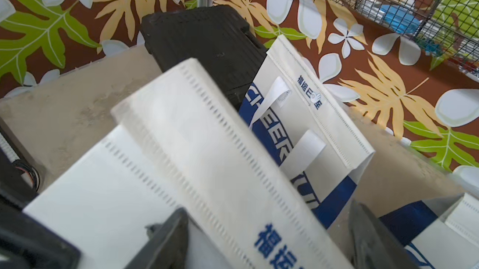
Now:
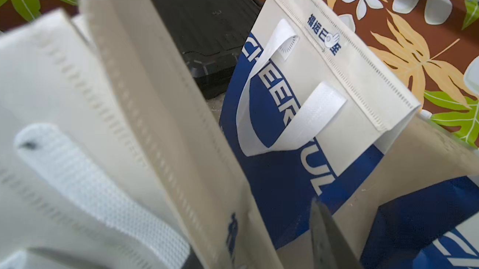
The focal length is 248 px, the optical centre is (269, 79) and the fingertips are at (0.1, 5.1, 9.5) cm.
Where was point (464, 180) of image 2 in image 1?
[420, 204]
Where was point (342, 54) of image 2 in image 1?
[322, 109]
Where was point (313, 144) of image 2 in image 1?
[303, 176]
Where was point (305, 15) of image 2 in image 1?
[296, 75]
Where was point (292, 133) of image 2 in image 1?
[287, 167]
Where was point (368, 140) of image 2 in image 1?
[341, 175]
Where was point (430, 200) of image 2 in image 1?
[400, 219]
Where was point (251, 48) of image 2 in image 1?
[253, 95]
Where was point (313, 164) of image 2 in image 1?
[302, 193]
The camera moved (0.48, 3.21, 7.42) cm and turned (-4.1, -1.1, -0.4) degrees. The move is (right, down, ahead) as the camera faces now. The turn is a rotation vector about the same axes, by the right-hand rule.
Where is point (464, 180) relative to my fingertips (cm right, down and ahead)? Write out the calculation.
In image 1: (420, 204)
Lens distortion: small
Without the rotation = (420, 204) rotated by (4.1, 1.1, 0.4) degrees = (421, 185)
Parallax in x = 421 − 464 = -43 px
Pixels from centre = 421 − 269 = 152 px
Depth = (focal length × move right − pixels from centre × move ahead) / parallax = (248 × 0.48 − 152 × 7.42) / (-43) = (119.04 − 1127.84) / (-43) = -1008.8 / (-43) = 23.5 cm
Right of the camera ≈ 18.5 cm
Down from the camera ≈ 9.0 cm
From the fingertips = (right, down, depth) − fingertips = (18.5, 9.0, 23.5) − (0.1, 5.1, 9.5) = (18.4, 3.9, 14.0) cm
Between the fingers? no
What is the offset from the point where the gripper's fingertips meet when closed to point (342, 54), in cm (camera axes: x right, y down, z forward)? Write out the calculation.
In image 1: (322, 109)
Lens distortion: small, but non-square pixels can throw off triangulation
Estimated depth ≈ 21.0 cm
Right of the camera = (x − centre x) × depth / focal length = (342 − 269) × 21.0 / 248 = 6.2 cm
Down from the camera = (y − centre y) × depth / focal length = (54 − 79) × 21.0 / 248 = -2.1 cm
From the fingertips = (right, down, depth) − fingertips = (6.2, -2.1, 21.0) − (0.1, 5.1, 9.5) = (6.1, -7.2, 11.5) cm
Between the fingers? no
